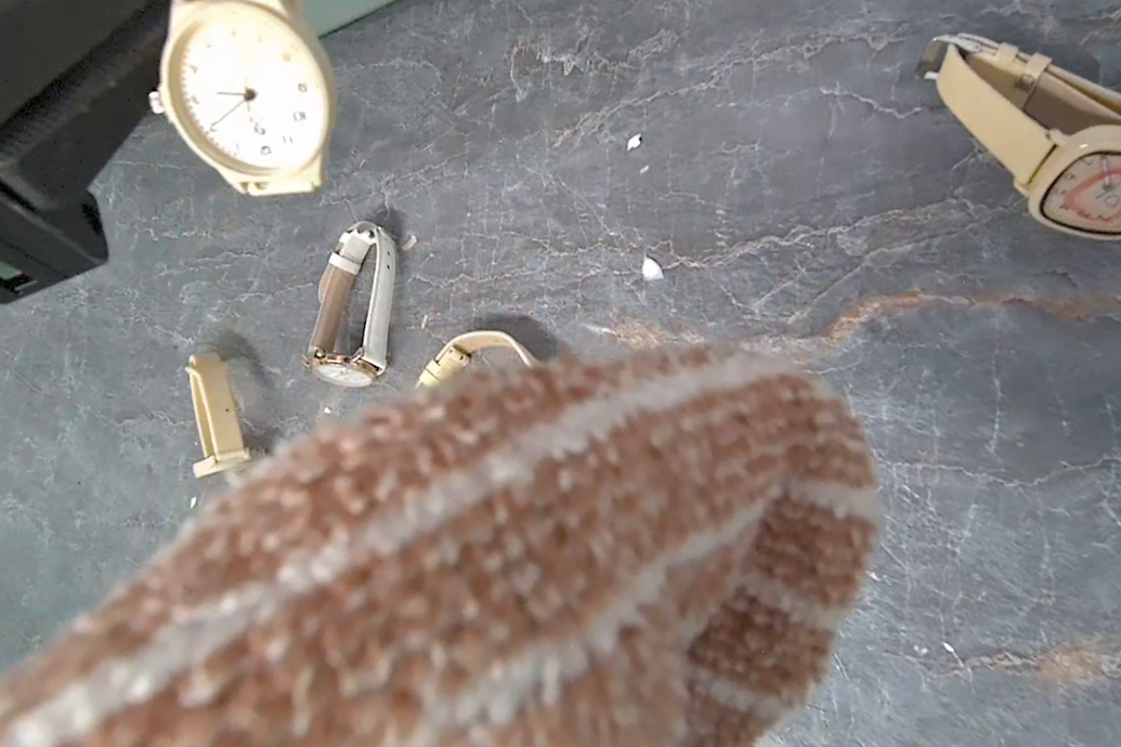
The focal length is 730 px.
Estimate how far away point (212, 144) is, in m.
0.142
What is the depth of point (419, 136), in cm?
37.2
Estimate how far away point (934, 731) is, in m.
0.228
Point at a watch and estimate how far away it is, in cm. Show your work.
Pixel: (1105, 177)
Edge pixels: (1012, 176), (1095, 83)
Size in pixels = sqrt((1095 - 1012)^2 + (176 - 83)^2) = 125 px
Actual size: about 3.6 cm
Distance from the camera = focal length * actual size / size in pixels = 730 * 3.6 / 125 = 21.0 cm
